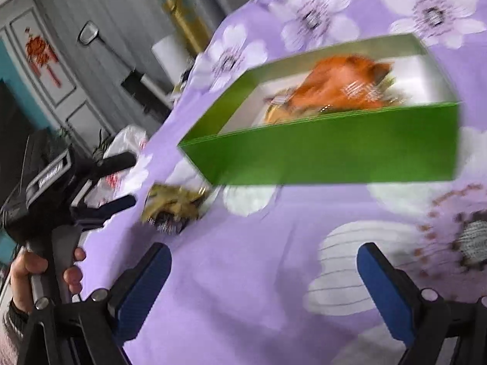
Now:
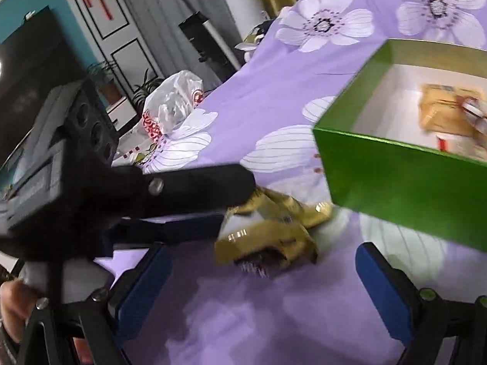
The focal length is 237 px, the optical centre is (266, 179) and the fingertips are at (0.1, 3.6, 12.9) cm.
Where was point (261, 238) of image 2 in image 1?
[158, 205]
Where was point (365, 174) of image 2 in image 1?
[225, 161]
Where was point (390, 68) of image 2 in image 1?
[254, 89]
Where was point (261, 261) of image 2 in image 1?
[167, 222]
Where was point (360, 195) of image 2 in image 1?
[227, 175]
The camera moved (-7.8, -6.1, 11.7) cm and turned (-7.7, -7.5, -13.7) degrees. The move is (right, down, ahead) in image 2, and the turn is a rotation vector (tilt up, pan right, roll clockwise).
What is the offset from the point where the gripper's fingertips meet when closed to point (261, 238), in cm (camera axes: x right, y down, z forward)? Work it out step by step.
Same point in image 1: (158, 205)
Lens distortion: small
With the camera's turn undone = (158, 205) rotated by (7.7, 7.5, 13.7) degrees = (194, 151)
Disparity in y = 151 − 238 = -87 px
Pixels from centre = 151 − 179 = -28 px
Depth = (focal length × move down − pixels from centre × move ahead) ÷ disparity = (237 × (-6.1) − (-28) × 11.7) ÷ (-87) = (-1445.7 − (-327.6)) ÷ (-87) = -1118.1 ÷ (-87) = 12.9 cm
Right of the camera = (x − centre x) × depth ÷ focal length = (261 − 266) × 12.9 ÷ 237 = -0.3 cm
Down from the camera = (y − centre y) × depth ÷ focal length = (238 − 179) × 12.9 ÷ 237 = 3.2 cm
Offset = (right, down, depth) − fingertips = (-0.3, 3.2, 12.9) − (0.1, 3.6, 12.9) = (-0.4, -0.4, 0.0) cm
Between the fingers? yes
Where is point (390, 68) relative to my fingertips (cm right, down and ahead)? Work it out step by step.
Same point in image 1: (254, 89)
Lens distortion: too large to triangulate
Depth by eye ≈ 23.0 cm
Right of the camera ≈ 14.7 cm
Down from the camera ≈ -13.2 cm
Offset = (right, down, depth) − fingertips = (14.7, -13.2, 23.0) − (0.1, 3.6, 12.9) = (14.6, -16.8, 10.1) cm
Between the fingers? no
